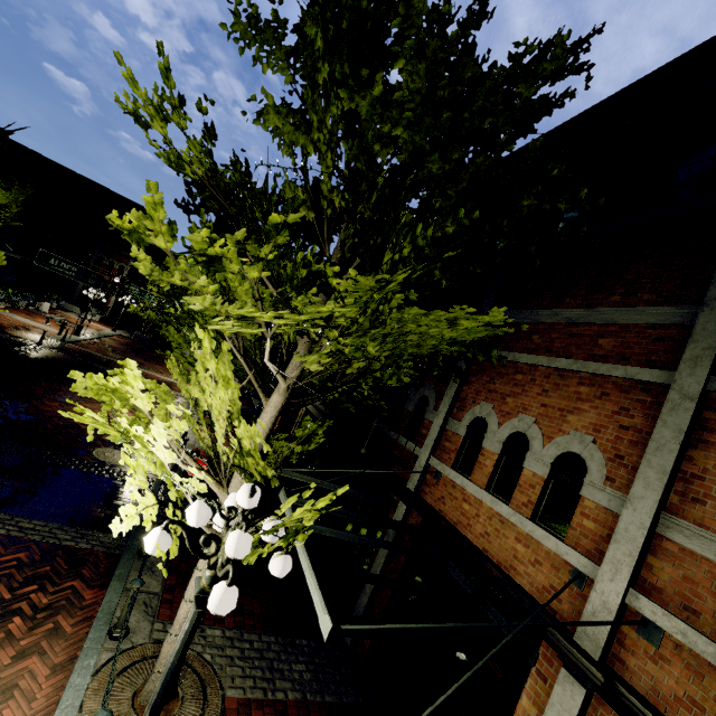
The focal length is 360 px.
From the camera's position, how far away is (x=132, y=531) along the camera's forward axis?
26.1ft

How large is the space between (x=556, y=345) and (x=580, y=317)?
564 millimetres

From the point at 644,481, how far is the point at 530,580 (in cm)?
204

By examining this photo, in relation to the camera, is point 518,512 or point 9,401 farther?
point 9,401

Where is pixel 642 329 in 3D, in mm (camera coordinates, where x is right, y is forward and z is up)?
(3927, 4938, 393)

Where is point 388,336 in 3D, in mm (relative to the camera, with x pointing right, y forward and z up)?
(362, 4215, 257)

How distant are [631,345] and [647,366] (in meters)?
0.40

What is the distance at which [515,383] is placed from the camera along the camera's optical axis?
6.52 meters

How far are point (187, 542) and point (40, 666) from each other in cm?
380

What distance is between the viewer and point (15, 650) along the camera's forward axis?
16.1 feet

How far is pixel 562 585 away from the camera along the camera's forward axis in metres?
4.55

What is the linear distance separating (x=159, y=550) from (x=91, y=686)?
3.38 metres

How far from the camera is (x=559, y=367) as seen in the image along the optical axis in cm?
574

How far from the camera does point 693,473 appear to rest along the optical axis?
12.7 feet

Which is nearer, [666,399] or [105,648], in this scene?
[666,399]

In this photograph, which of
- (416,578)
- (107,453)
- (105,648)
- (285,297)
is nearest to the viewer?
(285,297)

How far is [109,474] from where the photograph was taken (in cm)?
1002

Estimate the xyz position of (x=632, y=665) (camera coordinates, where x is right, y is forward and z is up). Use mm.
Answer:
(2832, 3691, -3167)

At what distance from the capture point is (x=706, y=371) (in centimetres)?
400

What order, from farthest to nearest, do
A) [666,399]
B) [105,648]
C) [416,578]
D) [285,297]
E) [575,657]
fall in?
[416,578] > [105,648] > [666,399] > [575,657] > [285,297]

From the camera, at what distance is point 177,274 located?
179 inches

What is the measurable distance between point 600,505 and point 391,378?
312cm
